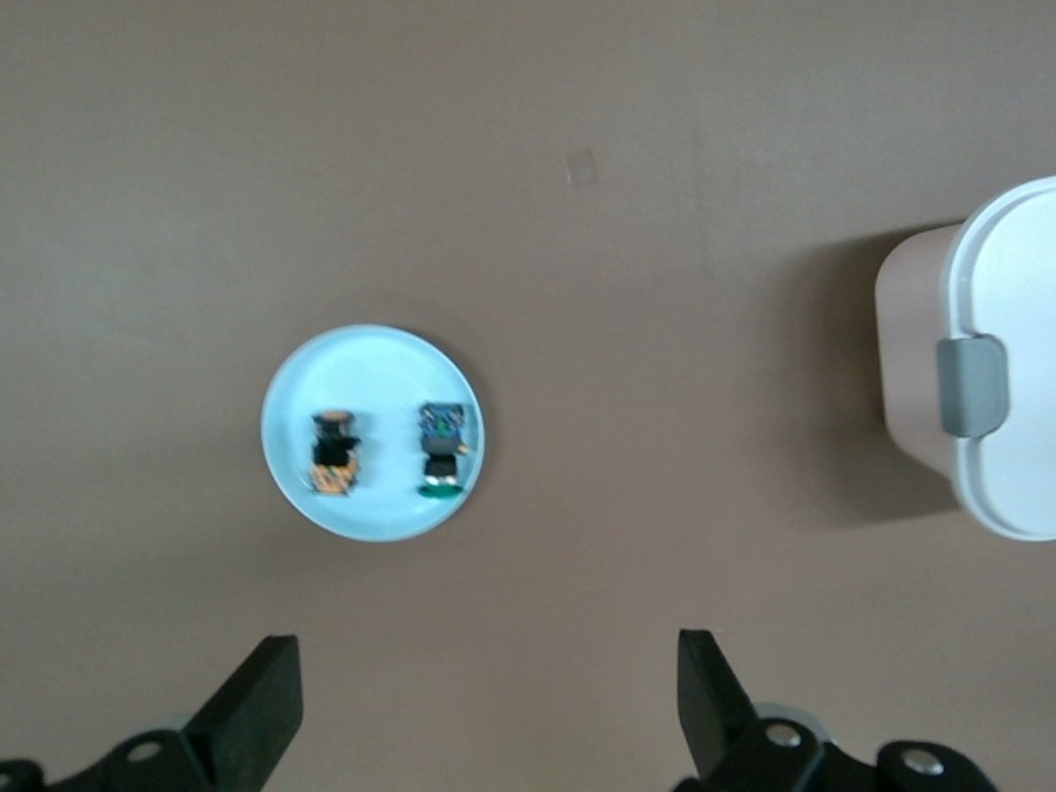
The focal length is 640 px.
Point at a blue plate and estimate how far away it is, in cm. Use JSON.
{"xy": [380, 372], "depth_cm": 54.1}
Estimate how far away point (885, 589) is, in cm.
58.9
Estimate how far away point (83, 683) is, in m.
0.59
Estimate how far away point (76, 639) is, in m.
0.58
